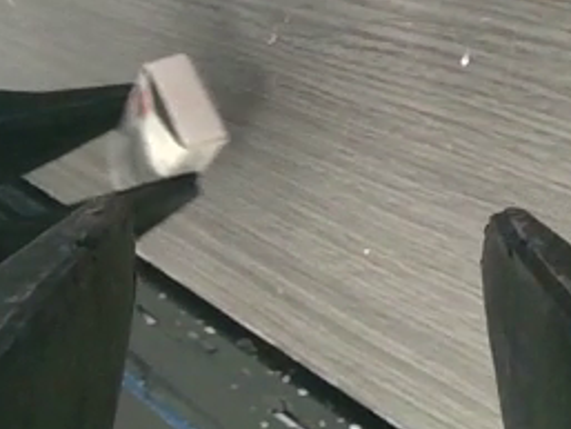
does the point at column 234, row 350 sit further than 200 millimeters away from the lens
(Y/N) Y
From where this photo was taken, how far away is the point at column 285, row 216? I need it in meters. 0.325 meters
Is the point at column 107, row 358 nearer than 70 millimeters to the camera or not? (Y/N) N
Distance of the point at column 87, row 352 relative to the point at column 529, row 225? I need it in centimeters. 5.9 centimeters
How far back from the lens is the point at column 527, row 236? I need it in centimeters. 12.2 centimeters
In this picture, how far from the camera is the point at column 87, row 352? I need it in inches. 4.7 inches
